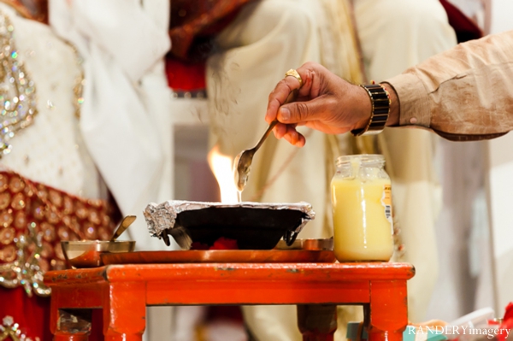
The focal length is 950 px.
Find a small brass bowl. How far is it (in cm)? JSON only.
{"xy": [92, 251], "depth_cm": 119.0}
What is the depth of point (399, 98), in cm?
147.8
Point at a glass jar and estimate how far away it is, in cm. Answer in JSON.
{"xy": [362, 209], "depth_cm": 120.5}
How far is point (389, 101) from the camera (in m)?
1.449
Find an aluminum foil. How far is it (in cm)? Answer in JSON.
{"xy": [174, 207], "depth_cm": 113.8}
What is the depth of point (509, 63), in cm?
153.8
